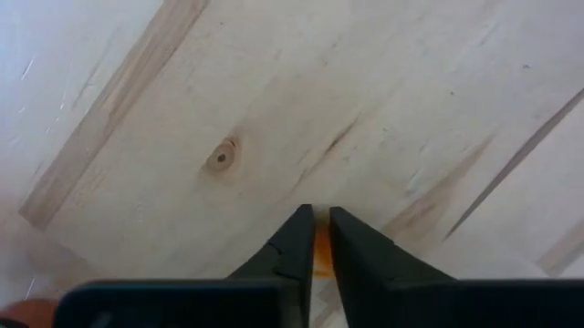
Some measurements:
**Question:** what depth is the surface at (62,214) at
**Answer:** 10.8 cm

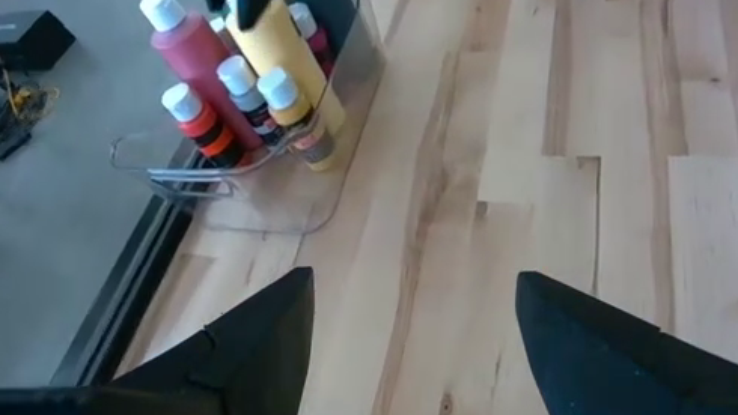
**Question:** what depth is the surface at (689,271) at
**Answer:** 30.0 cm

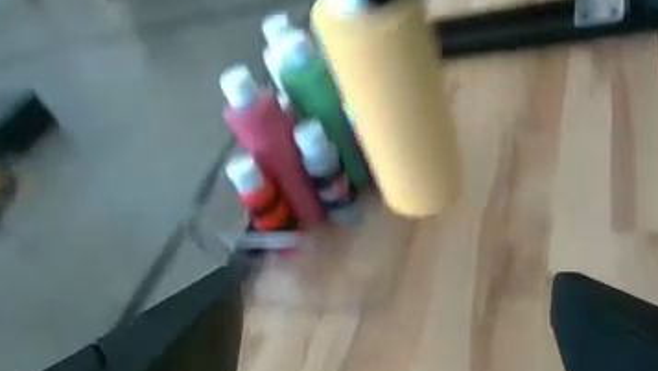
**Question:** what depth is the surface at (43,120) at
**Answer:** 315.8 cm

